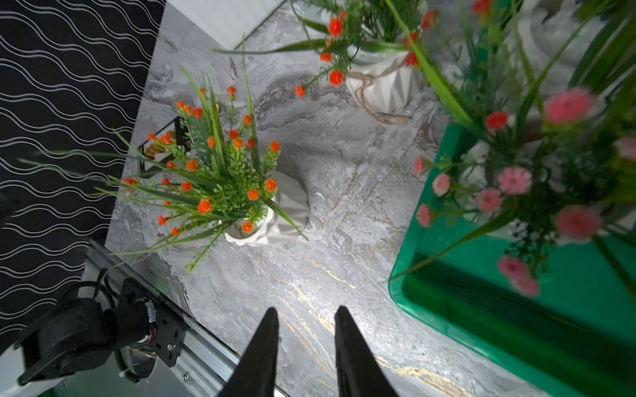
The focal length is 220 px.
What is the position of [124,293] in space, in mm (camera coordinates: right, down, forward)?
(-354, 177, 426)

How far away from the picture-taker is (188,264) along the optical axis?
14.85 inches

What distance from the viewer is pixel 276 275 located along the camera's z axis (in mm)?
307

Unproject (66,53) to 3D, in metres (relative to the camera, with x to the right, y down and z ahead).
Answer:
(-0.492, -0.267, 0.450)

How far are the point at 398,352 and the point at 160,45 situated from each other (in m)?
0.714

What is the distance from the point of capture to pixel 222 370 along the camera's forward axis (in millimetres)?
322

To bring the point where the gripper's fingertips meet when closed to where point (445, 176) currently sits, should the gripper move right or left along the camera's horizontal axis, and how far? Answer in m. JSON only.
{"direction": "right", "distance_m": 0.071}

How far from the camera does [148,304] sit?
384 mm

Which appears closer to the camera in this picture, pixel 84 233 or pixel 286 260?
pixel 286 260

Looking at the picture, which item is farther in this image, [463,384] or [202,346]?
[202,346]

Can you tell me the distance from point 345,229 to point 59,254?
0.640 m

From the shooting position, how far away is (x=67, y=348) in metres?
0.278

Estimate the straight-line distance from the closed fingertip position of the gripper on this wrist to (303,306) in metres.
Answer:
0.207

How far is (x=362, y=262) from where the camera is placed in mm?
262

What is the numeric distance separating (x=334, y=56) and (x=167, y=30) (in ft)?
1.831

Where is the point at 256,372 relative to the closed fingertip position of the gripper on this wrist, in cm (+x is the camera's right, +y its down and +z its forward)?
(-1.5, -0.4, -3.3)

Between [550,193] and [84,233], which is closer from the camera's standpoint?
[550,193]

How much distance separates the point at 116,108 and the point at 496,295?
0.763 meters

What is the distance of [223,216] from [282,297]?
16.4 cm

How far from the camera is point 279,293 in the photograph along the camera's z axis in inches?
11.88

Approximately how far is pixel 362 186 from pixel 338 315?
198mm

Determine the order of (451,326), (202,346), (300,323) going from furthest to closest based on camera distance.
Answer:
(202,346) → (300,323) → (451,326)

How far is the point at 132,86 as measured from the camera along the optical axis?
0.546m

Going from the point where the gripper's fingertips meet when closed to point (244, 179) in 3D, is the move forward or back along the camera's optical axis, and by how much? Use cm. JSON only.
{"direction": "forward", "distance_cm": 9.0}

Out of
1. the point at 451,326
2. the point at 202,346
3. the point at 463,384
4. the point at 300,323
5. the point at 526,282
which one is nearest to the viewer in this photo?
the point at 526,282

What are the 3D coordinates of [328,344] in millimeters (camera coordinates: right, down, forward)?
(23, 166, 266)

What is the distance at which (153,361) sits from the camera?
1.250 feet
